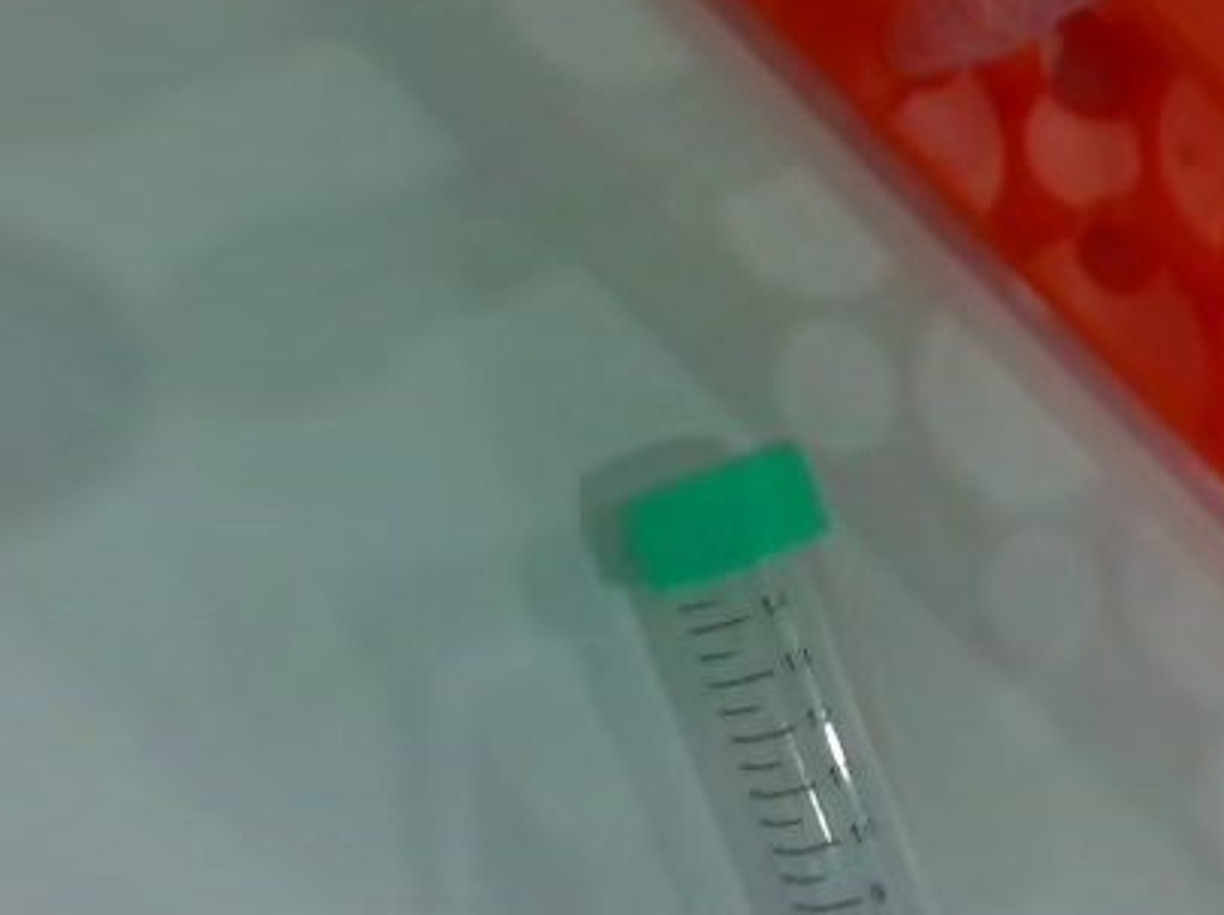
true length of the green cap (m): 0.021
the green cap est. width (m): 0.011
